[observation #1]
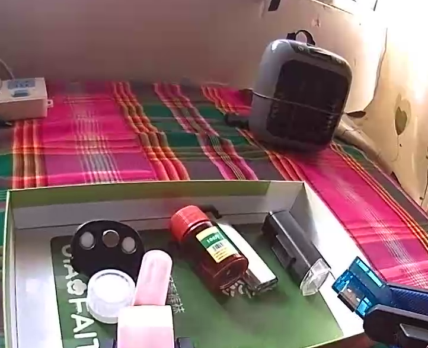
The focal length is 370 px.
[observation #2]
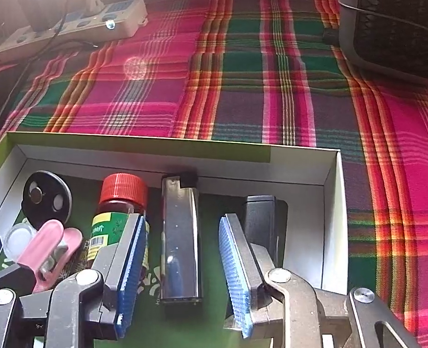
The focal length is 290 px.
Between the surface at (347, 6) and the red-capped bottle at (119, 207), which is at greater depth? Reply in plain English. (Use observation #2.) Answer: It's the surface at (347, 6).
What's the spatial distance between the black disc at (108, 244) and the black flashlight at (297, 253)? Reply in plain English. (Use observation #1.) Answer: Around 13.3 cm.
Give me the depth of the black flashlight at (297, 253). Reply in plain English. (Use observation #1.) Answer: Approximately 25.3 cm.
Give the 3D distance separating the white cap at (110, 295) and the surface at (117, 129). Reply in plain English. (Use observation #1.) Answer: Roughly 24.2 cm in a straight line.
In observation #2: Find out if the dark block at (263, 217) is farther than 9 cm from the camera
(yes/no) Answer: yes
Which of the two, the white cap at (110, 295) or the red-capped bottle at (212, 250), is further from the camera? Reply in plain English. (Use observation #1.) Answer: The red-capped bottle.
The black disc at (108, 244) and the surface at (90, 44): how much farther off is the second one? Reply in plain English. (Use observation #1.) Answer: 26.5 cm, approximately.
